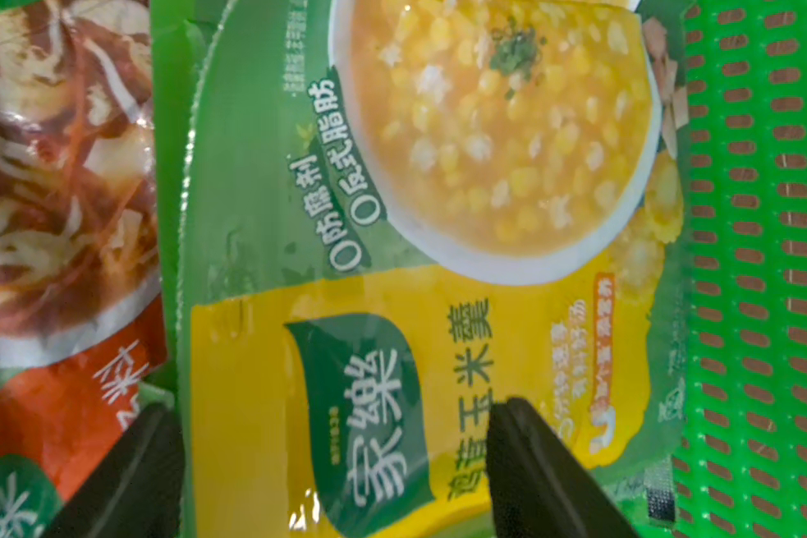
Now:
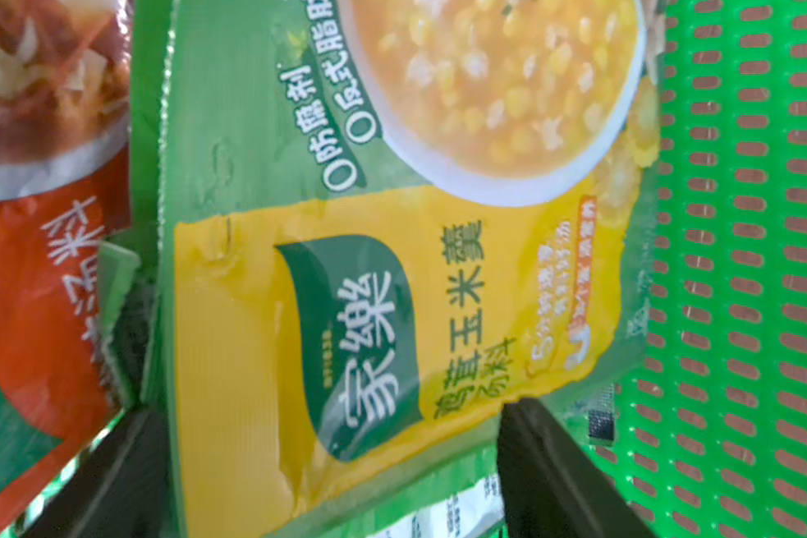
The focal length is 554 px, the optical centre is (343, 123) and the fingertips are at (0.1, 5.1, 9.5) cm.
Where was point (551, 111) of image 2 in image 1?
[559, 189]
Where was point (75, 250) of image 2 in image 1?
[124, 389]
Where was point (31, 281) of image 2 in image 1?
[90, 421]
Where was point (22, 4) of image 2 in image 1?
[67, 185]
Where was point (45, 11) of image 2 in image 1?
[87, 186]
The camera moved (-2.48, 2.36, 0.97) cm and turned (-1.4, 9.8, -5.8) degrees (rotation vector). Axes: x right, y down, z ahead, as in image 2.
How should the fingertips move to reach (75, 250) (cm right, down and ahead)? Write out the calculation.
Match in image 1: (124, 389)
Lens distortion: small, but non-square pixels can throw off triangulation
Estimated depth ≈ 10.0 cm
Right of the camera = (x - centre x) · depth / focal length = (75 - 343) · 10.0 / 554 = -4.8 cm
Down from the camera = (y - centre y) · depth / focal length = (250 - 123) · 10.0 / 554 = 2.3 cm
From the fingertips = (right, down, depth) - fingertips = (-4.8, 2.3, 10.0) - (0.1, 5.1, 9.5) = (-4.9, -2.8, 0.5) cm
If I closed now, would that point be between the fingertips? no
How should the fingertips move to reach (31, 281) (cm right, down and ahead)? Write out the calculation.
Match in image 1: (90, 421)
Lens distortion: small, but non-square pixels can throw off triangulation
Estimated depth ≈ 9.5 cm
Right of the camera ≈ -5.3 cm
Down from the camera ≈ 2.5 cm
From the fingertips = (right, down, depth) - fingertips = (-5.3, 2.5, 9.5) - (0.1, 5.1, 9.5) = (-5.4, -2.6, 0.0) cm
If I closed now, would that point be between the fingertips? no
